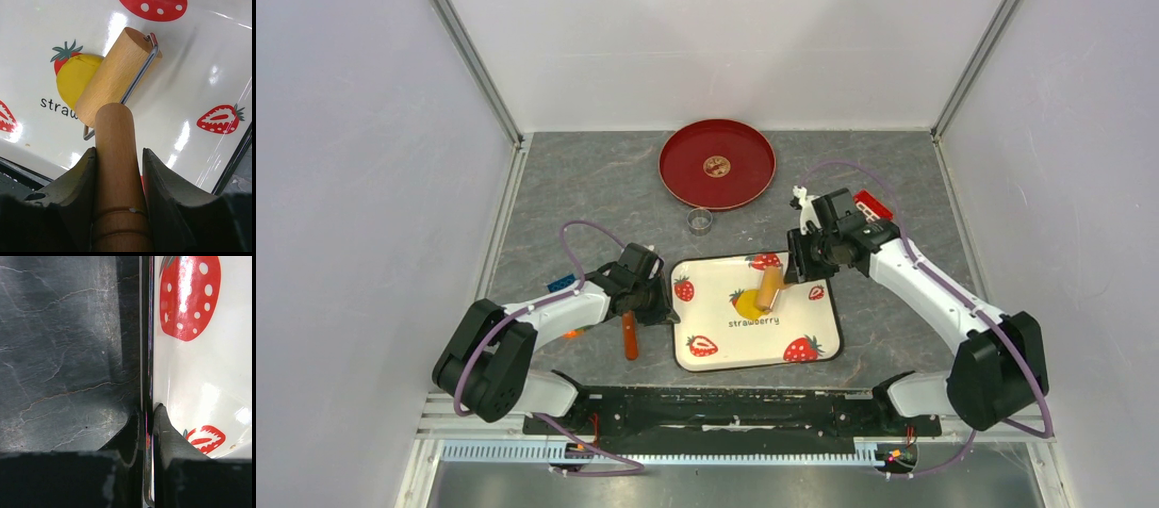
how far do the fingers have to go forward to get to the strawberry tray at (x=221, y=382) 2.9cm.
Looking at this frame, should the TCP go left to align with the strawberry tray at (x=221, y=382)? (yes/no) no
